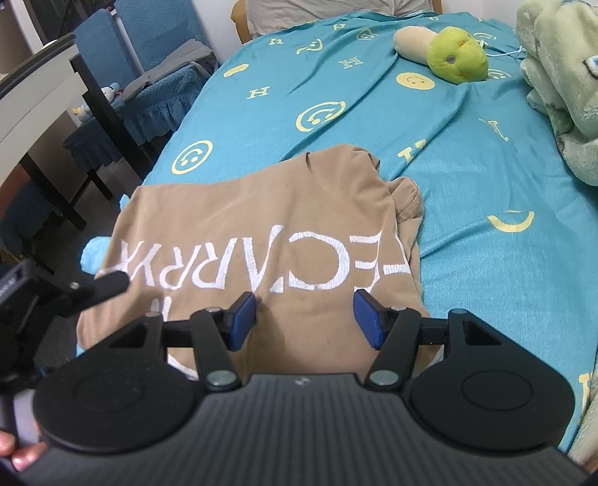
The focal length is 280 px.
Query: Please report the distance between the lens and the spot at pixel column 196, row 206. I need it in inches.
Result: 9.4 in from the camera.
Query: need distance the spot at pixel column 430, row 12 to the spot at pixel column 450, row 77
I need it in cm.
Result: Approximately 65.1 cm.
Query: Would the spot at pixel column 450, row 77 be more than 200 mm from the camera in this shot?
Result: yes
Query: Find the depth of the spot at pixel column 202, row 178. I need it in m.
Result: Somewhere near 0.340 m.
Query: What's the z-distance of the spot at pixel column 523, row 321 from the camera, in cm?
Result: The spot at pixel column 523, row 321 sits about 14.8 cm away.
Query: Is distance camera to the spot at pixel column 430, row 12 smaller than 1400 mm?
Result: yes
